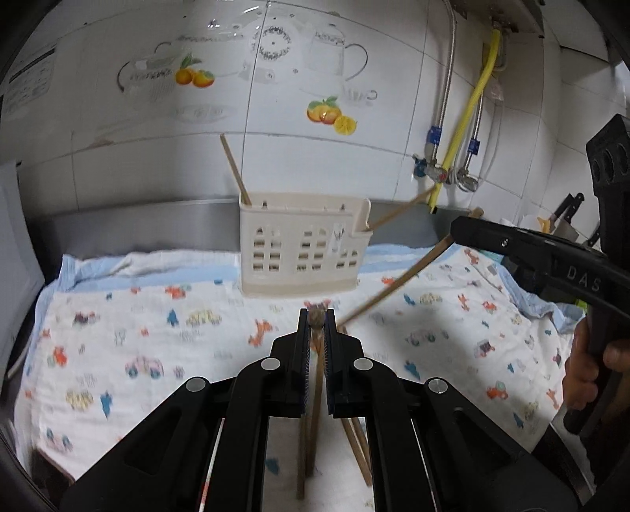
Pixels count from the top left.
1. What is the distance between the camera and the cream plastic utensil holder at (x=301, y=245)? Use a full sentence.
The distance from the camera to the cream plastic utensil holder at (x=301, y=245) is 12.7 in.
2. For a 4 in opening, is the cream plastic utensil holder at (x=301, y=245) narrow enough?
No.
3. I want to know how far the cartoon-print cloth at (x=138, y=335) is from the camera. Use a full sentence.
The estimated depth of the cartoon-print cloth at (x=138, y=335) from the camera is 9.4 in.
